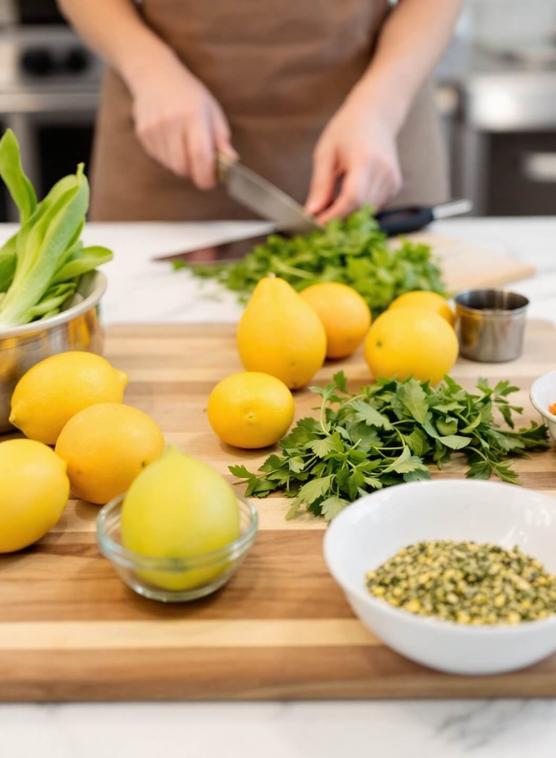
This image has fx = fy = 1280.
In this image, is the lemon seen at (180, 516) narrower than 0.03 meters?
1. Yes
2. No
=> 2
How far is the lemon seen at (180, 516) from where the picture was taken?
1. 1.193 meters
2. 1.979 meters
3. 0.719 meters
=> 3
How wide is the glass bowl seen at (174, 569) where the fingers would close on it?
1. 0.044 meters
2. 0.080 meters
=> 2
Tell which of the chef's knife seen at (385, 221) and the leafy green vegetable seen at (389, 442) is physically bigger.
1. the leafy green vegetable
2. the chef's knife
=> 2
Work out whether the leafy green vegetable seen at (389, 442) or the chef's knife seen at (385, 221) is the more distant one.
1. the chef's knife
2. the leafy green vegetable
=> 1
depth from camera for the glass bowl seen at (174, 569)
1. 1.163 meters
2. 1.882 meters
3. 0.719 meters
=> 3
